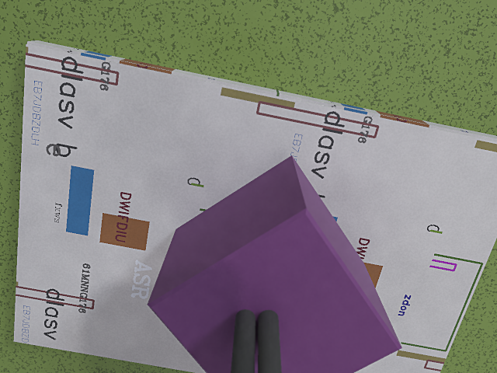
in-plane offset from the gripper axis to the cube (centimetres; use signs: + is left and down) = [-0.6, -2.0]
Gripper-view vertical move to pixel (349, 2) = up
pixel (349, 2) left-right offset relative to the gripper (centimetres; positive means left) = -3.4
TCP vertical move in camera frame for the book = up
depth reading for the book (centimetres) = 18.7
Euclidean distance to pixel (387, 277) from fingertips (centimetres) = 8.4
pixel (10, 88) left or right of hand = left
